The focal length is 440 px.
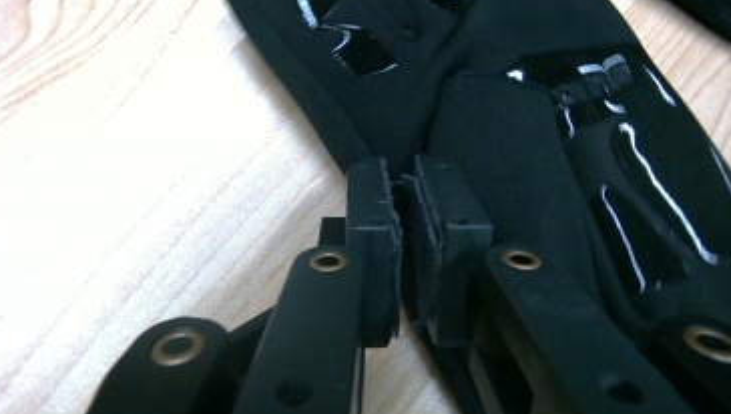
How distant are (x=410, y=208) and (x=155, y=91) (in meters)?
0.074

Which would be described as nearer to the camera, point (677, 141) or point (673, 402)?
point (673, 402)

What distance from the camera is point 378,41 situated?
118 mm

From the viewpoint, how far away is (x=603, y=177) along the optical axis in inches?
4.39

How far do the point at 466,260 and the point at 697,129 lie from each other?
9.2 cm

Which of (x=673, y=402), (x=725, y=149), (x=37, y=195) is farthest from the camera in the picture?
(x=725, y=149)

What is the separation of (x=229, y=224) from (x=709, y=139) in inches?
5.33

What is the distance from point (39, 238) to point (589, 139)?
13.9cm

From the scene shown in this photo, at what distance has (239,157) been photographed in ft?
0.366

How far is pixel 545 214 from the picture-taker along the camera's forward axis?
0.106 meters

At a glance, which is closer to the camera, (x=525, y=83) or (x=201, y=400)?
(x=201, y=400)

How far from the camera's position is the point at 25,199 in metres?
0.103

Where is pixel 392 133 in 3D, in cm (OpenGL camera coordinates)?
(0.7, 1.8, -11.0)

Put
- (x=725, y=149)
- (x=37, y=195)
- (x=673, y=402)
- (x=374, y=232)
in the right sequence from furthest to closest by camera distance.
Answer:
(x=725, y=149) → (x=37, y=195) → (x=374, y=232) → (x=673, y=402)

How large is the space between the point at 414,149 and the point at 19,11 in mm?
111

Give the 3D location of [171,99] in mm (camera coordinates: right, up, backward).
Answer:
(-51, 28, -114)

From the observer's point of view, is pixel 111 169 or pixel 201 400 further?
pixel 111 169

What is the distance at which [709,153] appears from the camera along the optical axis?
0.387 ft

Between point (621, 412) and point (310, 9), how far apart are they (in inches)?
4.40

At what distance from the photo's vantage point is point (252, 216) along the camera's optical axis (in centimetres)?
10.8

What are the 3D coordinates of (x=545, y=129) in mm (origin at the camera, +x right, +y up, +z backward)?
(48, 21, -115)

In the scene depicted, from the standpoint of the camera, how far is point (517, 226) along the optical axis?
0.344 feet

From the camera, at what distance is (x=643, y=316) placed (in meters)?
0.102
